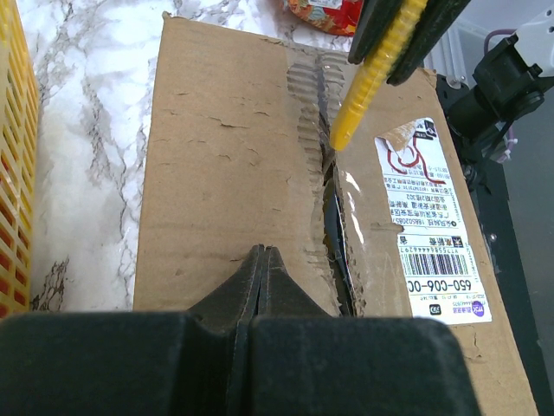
Say the depth of the box seen at x=234, y=182.
Options: 162mm | 256mm
162mm
How long is the white label seen at x=443, y=281 please?
Options: 115mm | 53mm | 250mm
115mm
Which is closest to the camera between the white label seen at x=443, y=281 and the yellow basket?
Options: the white label | the yellow basket
the white label
